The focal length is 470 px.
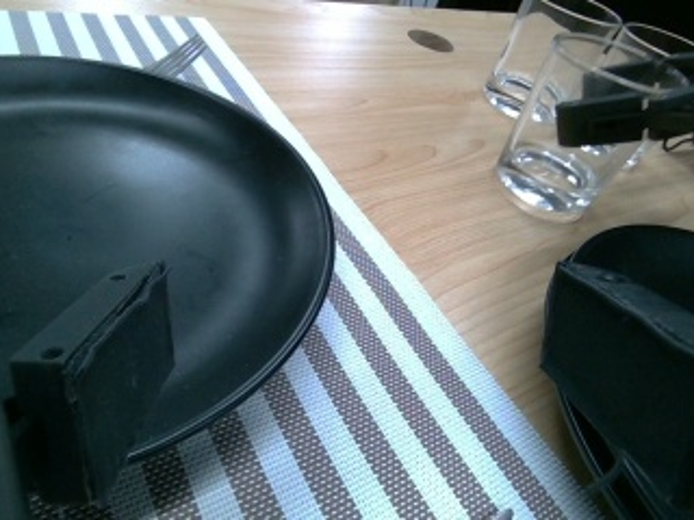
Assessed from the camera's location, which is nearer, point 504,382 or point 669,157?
point 504,382

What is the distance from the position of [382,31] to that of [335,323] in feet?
1.19

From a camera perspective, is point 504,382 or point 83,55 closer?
point 504,382

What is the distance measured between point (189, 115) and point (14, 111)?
81mm

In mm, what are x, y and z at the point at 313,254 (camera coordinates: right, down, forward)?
(-14, -2, 190)

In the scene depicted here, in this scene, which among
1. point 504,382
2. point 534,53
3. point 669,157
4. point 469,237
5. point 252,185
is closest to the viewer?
point 504,382

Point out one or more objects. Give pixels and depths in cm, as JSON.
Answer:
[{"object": "striped mat", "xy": [378, 399], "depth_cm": 18.1}]

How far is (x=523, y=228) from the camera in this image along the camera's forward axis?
29.0 centimetres

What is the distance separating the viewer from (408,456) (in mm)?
169

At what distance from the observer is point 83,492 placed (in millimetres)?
65

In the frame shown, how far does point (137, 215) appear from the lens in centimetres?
20.0

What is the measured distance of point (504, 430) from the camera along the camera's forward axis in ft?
0.62

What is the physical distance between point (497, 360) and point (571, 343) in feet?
0.41

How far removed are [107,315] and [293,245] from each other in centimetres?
12.8

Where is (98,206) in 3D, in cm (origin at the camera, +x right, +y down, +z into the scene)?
(-10.8, -2.3, 19.8)

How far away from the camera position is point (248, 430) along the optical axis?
158 millimetres

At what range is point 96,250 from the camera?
18.2 centimetres

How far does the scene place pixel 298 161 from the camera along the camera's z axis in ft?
0.73
